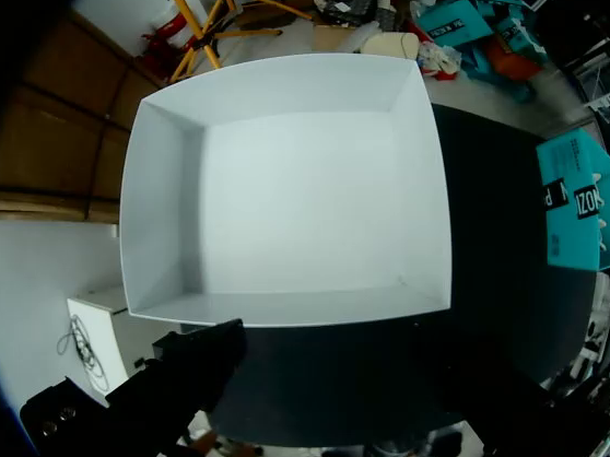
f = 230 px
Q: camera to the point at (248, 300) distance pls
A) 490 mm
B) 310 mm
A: B)
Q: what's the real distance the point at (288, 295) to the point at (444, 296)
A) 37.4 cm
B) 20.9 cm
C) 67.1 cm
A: B)
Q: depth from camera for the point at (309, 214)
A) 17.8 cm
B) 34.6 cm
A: B)
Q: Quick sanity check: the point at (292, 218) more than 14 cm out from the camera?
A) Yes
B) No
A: A)
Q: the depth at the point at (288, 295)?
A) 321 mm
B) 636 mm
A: A)
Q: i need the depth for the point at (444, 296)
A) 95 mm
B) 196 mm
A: B)
